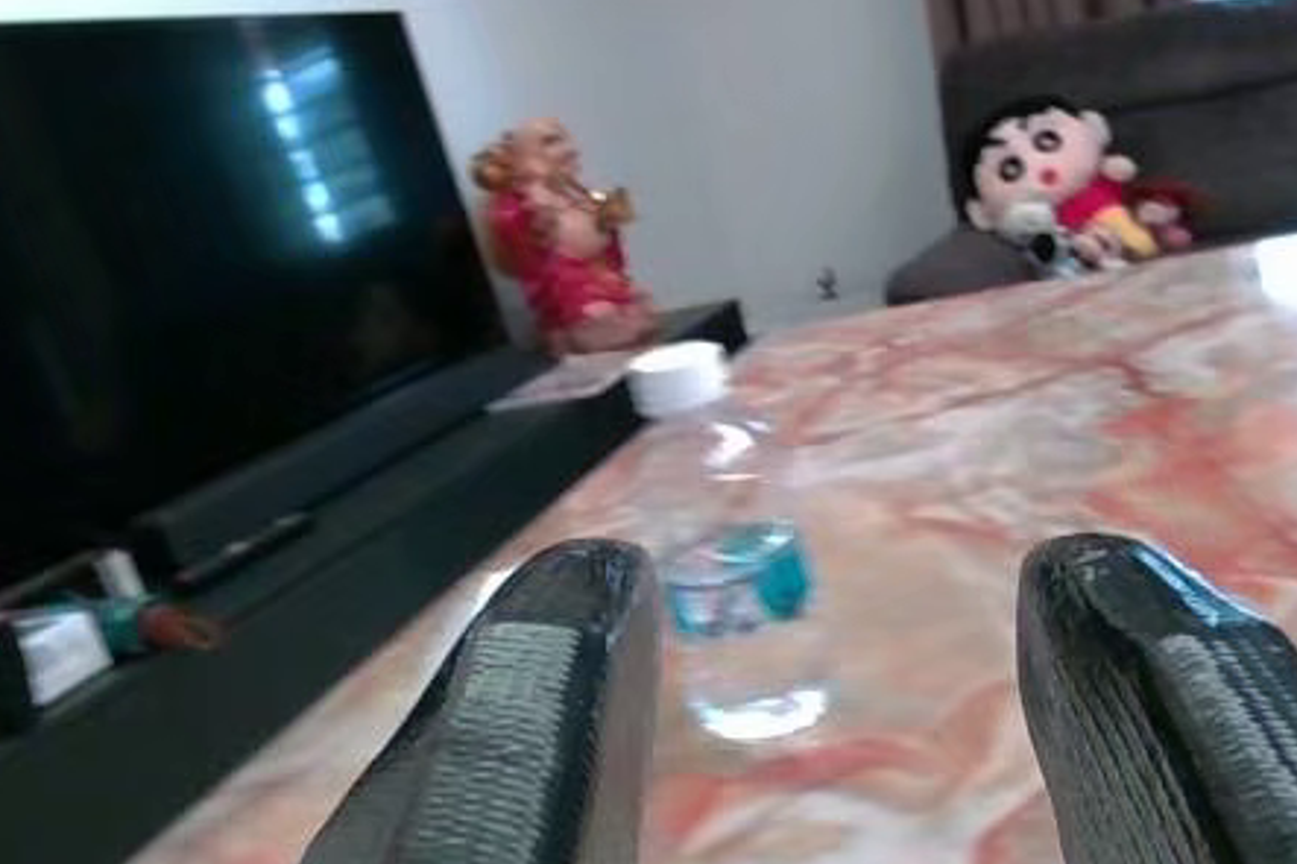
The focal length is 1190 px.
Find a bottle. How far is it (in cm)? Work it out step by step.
Pixel: (724, 598)
Edges: (683, 347), (772, 735)
Size in the image = √((772 - 683)² + (735 - 347)²) = 398 px
Actual size ≈ 13.9 cm
Depth = focal length × actual size / size in the image = 1190 × 13.9 / 398 = 41.6 cm
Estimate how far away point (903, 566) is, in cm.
53.1
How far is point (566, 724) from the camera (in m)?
0.065
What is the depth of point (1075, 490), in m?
0.564
